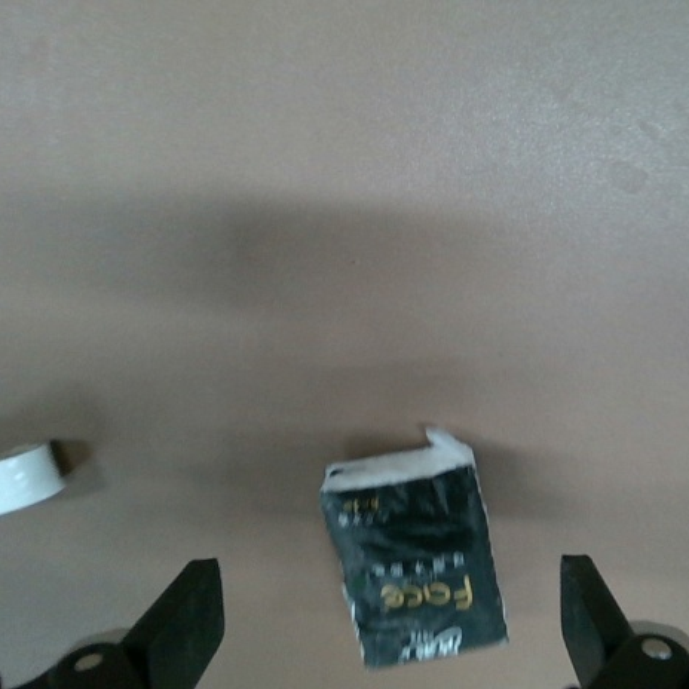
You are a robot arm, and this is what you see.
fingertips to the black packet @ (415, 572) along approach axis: 0.022 meters.
